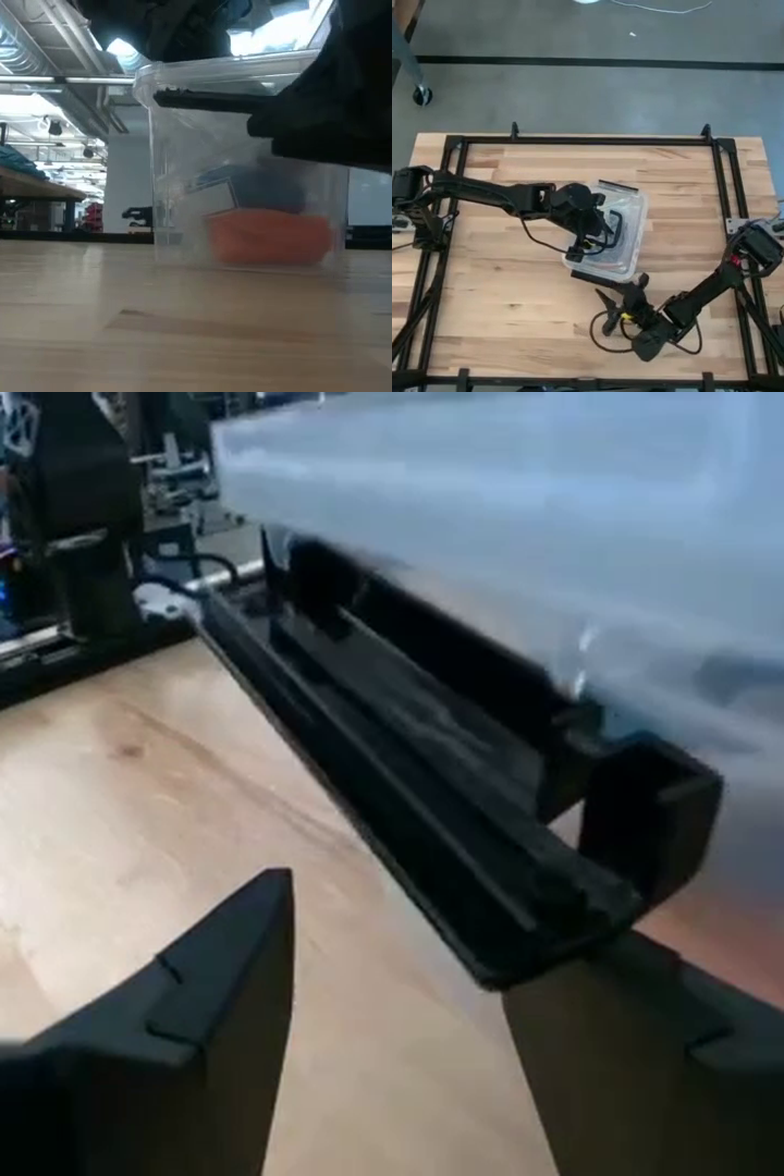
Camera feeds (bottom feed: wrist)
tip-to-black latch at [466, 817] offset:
Right by 1 cm, up by 2 cm, back by 2 cm
